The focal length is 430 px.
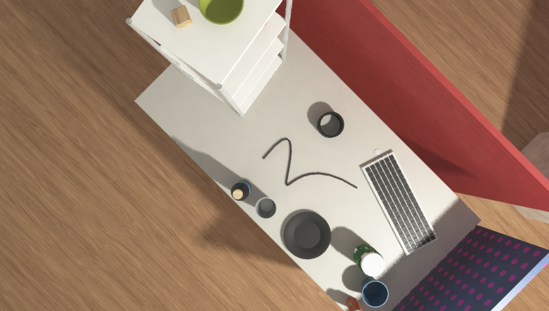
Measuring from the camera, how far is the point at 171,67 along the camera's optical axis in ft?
5.090

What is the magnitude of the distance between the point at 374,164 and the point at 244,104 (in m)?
0.514

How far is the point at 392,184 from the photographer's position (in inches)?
60.53

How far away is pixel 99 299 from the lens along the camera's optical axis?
2.445 meters

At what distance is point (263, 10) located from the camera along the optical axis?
868mm

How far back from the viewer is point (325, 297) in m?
2.448

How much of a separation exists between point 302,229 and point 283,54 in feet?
2.036

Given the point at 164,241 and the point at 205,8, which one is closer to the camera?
the point at 205,8

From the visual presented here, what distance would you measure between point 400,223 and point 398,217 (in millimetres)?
24

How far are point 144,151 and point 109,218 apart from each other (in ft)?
1.420

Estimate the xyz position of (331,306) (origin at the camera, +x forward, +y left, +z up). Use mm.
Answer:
(2448, -327, -860)

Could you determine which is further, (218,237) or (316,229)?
(218,237)

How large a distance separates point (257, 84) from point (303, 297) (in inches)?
55.75

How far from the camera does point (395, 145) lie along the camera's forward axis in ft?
5.098

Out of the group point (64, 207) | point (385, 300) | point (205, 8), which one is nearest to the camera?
point (205, 8)

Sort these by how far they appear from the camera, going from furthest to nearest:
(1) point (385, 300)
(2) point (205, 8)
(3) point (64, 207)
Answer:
(3) point (64, 207), (1) point (385, 300), (2) point (205, 8)

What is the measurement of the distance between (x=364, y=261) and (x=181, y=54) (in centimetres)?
92.1

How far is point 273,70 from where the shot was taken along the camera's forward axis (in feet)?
5.047

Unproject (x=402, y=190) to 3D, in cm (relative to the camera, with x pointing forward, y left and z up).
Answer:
(153.7, -45.9, -12.4)

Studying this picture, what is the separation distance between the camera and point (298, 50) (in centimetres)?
155.2

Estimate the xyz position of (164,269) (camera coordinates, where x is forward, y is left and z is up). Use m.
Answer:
(2.445, 0.630, -0.648)

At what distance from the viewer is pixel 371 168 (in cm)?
153.7
